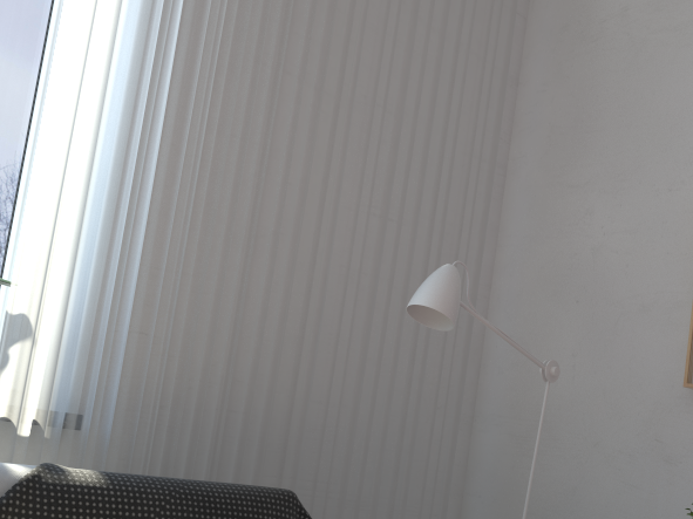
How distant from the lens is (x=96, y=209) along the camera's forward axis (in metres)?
2.08

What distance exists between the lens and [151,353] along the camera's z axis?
2162 millimetres

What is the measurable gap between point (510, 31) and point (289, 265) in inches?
40.8

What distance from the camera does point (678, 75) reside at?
2684 mm

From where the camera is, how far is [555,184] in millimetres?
2903

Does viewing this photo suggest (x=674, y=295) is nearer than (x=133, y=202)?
No

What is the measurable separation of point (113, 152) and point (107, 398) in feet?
1.61

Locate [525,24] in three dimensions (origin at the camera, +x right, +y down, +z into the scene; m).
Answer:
(0.54, -0.70, 3.13)

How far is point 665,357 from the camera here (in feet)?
8.25

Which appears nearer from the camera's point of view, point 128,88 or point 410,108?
point 128,88

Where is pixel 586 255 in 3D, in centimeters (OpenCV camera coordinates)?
(65, -1, 276)

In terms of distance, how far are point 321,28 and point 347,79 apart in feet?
0.44

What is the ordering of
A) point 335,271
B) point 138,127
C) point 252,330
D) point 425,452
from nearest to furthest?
point 138,127 → point 252,330 → point 335,271 → point 425,452

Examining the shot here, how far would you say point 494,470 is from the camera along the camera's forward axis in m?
2.82

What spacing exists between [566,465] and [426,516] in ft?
1.28

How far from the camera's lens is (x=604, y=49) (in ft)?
9.47

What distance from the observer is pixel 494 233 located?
9.85 ft

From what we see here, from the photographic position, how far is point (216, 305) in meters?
2.25

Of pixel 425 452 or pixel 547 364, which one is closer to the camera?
pixel 547 364

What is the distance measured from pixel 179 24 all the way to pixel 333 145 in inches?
17.8

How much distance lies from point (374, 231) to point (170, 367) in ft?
2.15

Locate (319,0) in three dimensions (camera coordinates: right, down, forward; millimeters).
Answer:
(-60, -605, 2505)

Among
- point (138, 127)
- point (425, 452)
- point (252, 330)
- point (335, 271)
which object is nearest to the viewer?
point (138, 127)
